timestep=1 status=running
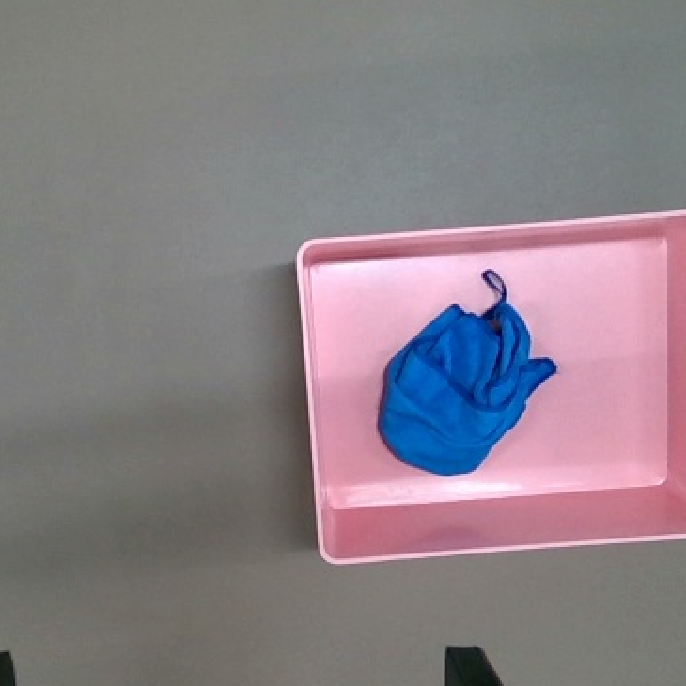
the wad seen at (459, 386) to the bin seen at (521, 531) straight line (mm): 126
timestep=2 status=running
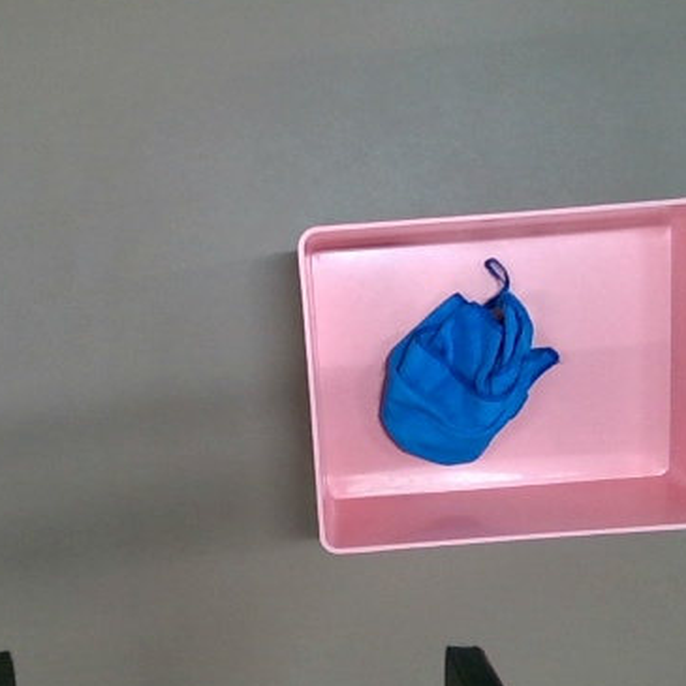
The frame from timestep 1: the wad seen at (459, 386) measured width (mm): 153
